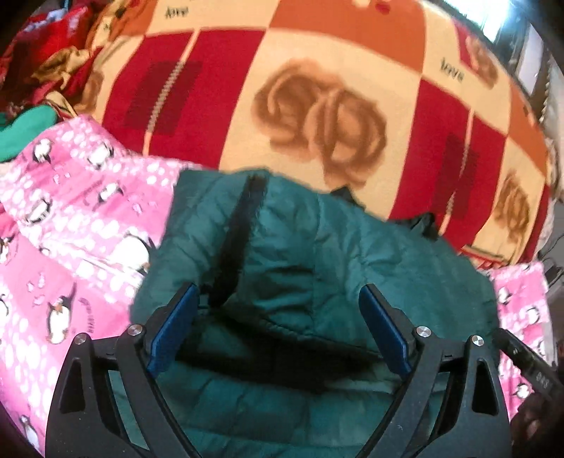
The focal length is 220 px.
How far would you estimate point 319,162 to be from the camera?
288mm

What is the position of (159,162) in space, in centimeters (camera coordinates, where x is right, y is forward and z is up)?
(-16.8, 26.0, 9.6)

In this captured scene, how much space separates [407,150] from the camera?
276 mm

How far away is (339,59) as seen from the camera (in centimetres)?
24.0

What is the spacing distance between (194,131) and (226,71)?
0.355 feet

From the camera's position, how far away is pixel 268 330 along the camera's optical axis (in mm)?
106

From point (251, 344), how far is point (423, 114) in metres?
0.381

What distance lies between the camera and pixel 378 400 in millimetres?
116

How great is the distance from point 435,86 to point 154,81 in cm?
47.8

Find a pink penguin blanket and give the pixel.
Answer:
[70, 229]

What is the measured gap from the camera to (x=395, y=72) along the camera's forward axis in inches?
9.30

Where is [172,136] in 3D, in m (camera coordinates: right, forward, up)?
(-0.164, 0.282, 0.145)

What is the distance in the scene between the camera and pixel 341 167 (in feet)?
0.947

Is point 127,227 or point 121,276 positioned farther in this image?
point 127,227

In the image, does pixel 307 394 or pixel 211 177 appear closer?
pixel 307 394

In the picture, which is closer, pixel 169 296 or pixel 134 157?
pixel 169 296

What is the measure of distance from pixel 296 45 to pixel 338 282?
0.332m

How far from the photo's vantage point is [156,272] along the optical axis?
12.3 centimetres

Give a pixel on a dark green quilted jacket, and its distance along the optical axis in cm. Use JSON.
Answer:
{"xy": [353, 254], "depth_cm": 14.9}

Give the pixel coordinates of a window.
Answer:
[508,20]
